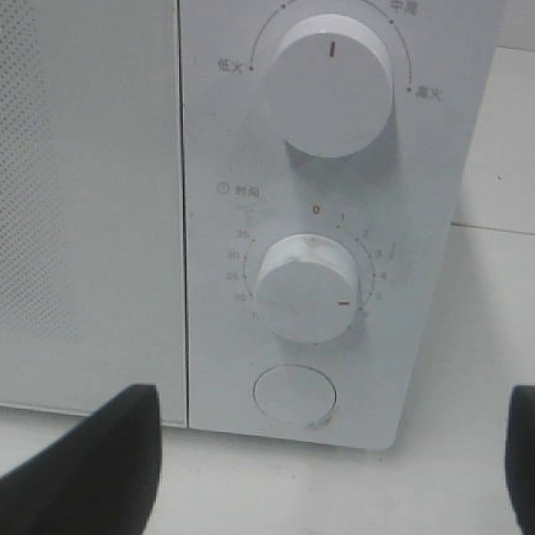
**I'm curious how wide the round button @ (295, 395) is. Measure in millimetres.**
Roughly 35 mm

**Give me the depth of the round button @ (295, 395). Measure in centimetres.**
Roughly 26.2 cm

